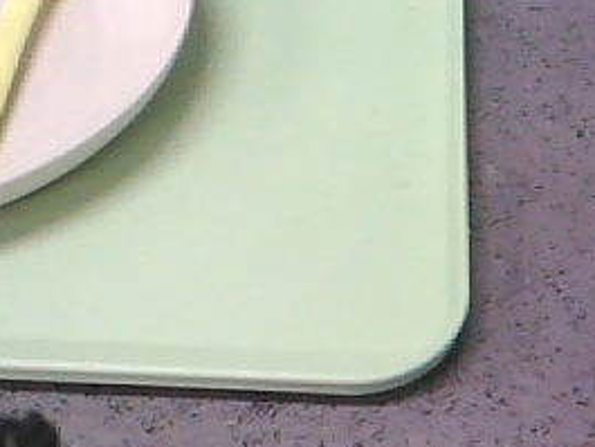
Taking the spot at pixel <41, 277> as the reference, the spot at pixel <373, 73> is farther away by sixty-five millimetres.
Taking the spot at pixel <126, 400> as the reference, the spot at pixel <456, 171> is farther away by fifty-two millimetres.
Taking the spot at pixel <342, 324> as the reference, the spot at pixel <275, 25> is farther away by one hundred seven millimetres.
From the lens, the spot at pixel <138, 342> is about three hundred thirty millimetres away.
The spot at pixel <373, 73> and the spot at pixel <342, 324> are one hundred twenty-two millimetres apart.
